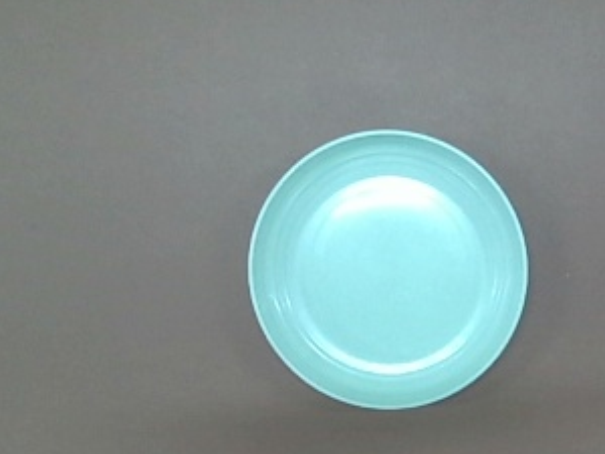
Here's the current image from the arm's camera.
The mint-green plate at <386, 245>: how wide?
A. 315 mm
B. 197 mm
B
